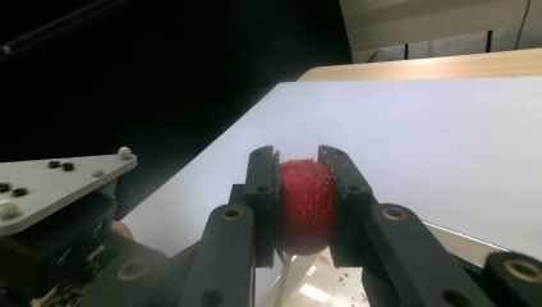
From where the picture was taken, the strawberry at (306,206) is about 83 millimetres away.
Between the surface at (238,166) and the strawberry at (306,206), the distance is 340 millimetres.
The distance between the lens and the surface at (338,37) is 1214 millimetres.
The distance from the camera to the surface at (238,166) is 418 millimetres.
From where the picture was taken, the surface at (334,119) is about 403 millimetres away.
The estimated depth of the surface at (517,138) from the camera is 247 millimetres.
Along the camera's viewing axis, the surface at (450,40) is 1622 millimetres out.
